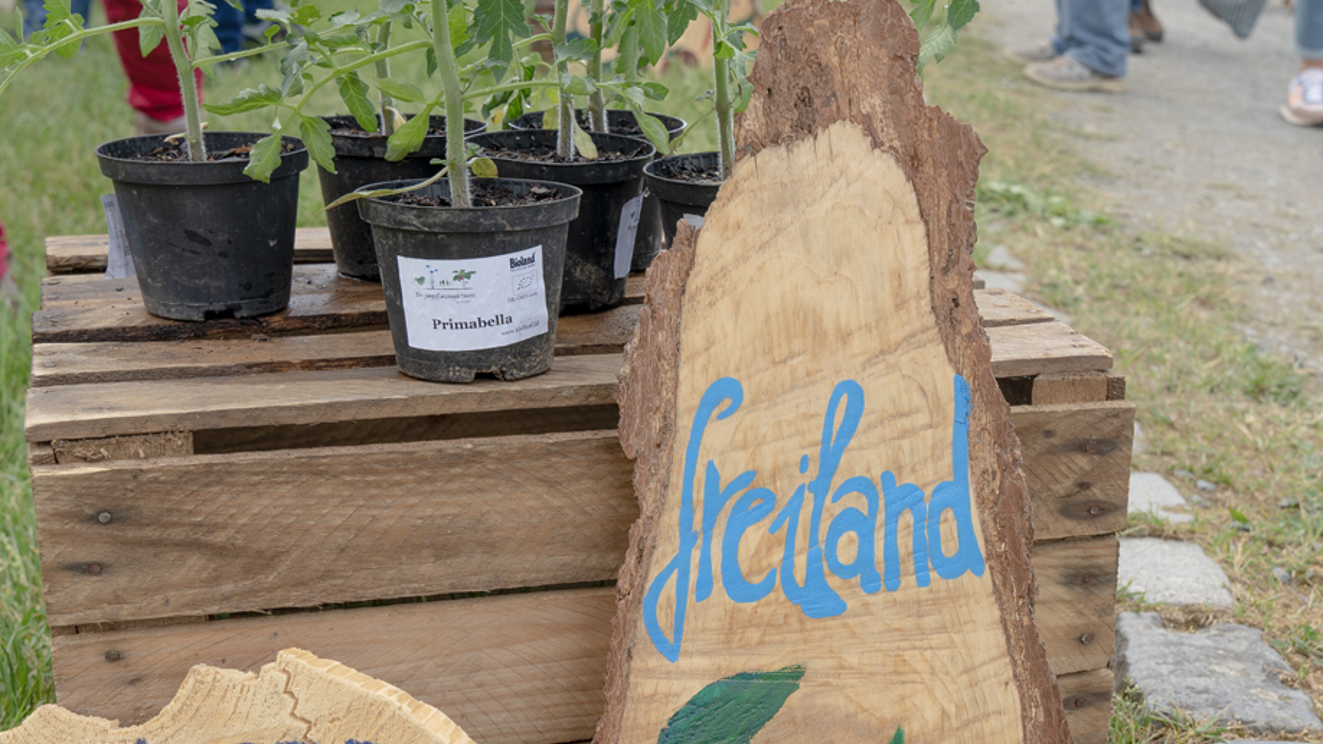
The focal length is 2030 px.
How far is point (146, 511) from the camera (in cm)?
89.8
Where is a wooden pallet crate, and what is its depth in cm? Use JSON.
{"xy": [430, 505], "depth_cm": 94.0}
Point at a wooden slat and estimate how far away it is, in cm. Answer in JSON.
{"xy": [497, 652], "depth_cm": 98.2}
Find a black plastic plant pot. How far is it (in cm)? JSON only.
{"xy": [471, 276], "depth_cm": 93.7}
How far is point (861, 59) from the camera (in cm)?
90.9
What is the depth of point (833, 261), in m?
0.91
